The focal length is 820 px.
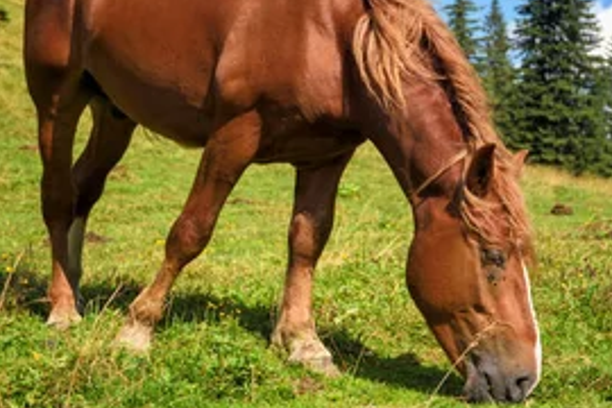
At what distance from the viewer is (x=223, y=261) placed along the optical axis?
9634 mm

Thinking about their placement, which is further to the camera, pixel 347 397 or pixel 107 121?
pixel 107 121

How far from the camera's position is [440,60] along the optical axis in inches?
199

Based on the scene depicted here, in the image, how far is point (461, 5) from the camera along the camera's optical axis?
178ft

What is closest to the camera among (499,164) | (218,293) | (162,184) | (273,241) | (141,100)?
(499,164)

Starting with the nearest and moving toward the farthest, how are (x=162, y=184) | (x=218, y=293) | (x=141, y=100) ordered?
(x=141, y=100), (x=218, y=293), (x=162, y=184)

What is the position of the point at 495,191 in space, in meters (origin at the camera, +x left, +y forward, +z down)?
(-1.09, 4.69, -0.08)

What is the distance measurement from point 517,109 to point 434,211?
3876 cm

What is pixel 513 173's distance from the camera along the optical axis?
474 centimetres

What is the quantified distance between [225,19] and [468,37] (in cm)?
4665

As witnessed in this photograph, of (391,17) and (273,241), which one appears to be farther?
(273,241)

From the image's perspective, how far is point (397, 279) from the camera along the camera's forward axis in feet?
27.1

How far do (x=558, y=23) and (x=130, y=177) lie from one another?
99.8 feet

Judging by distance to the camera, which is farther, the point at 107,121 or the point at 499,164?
the point at 107,121

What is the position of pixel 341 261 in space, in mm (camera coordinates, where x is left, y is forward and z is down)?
(-396, 9171, 630)

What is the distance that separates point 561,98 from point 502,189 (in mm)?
39473

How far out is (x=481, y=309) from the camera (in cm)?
467

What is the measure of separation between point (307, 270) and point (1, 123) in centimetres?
1799

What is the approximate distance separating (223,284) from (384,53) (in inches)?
150

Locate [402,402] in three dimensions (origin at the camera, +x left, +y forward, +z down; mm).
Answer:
(-563, 4846, 1142)

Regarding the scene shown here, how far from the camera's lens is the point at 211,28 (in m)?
5.47

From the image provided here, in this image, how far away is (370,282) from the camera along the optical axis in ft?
26.7

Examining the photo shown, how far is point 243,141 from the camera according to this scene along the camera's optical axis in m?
5.28
